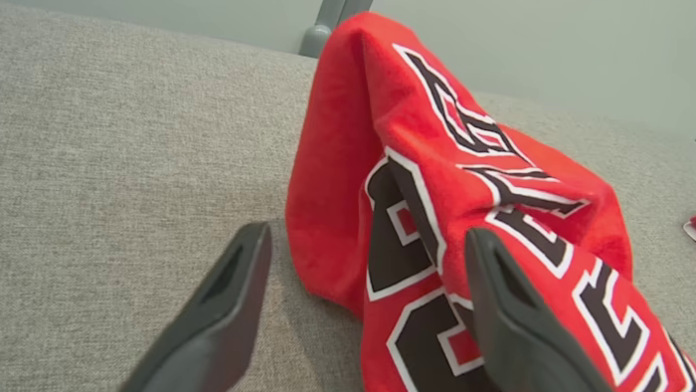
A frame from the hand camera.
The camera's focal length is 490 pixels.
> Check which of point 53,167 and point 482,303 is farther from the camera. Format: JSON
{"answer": "point 53,167"}
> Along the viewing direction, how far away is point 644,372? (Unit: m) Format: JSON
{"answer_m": 0.132}
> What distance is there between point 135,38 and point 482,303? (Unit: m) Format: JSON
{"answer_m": 0.259}
